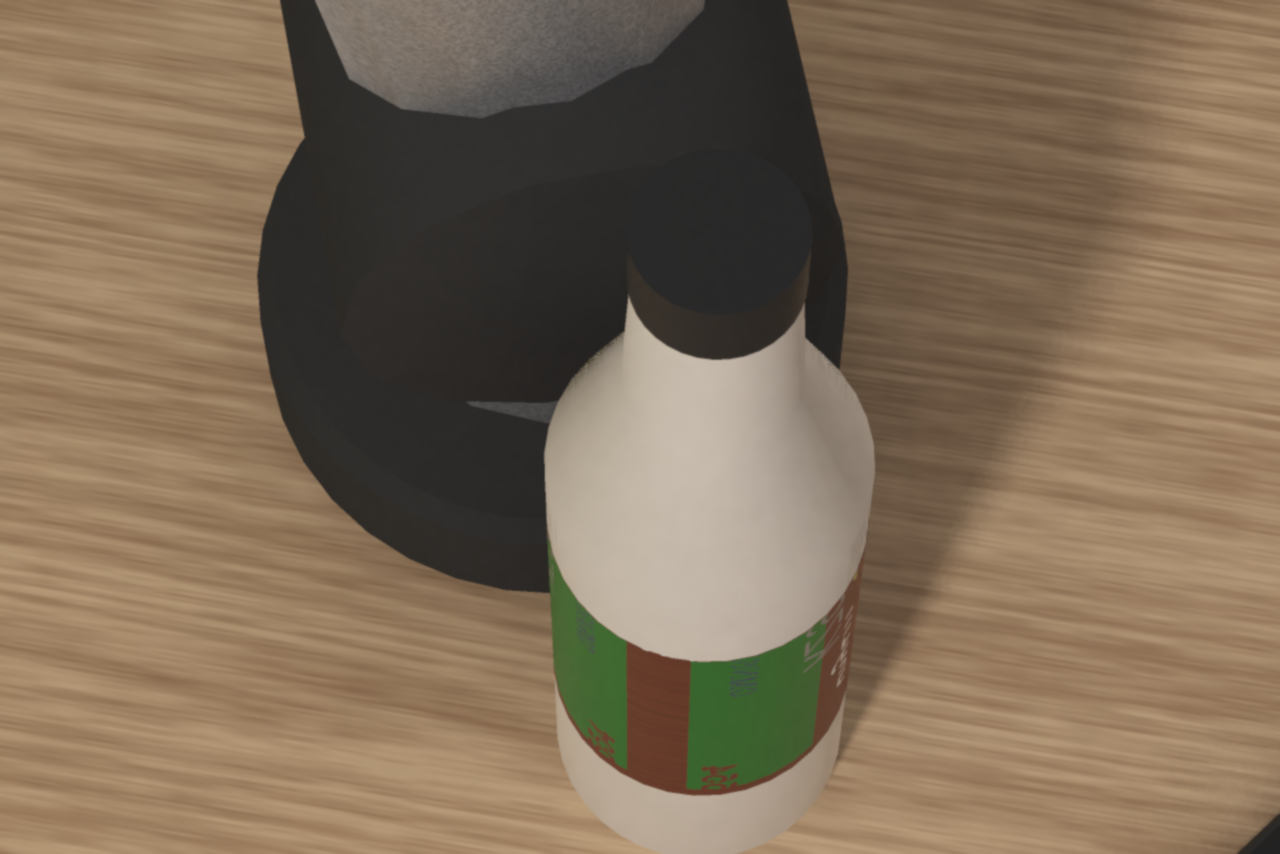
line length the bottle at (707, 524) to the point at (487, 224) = 2.8 inches
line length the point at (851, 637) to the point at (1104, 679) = 3.7 inches
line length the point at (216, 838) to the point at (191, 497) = 3.1 inches
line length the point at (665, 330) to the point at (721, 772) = 6.6 inches
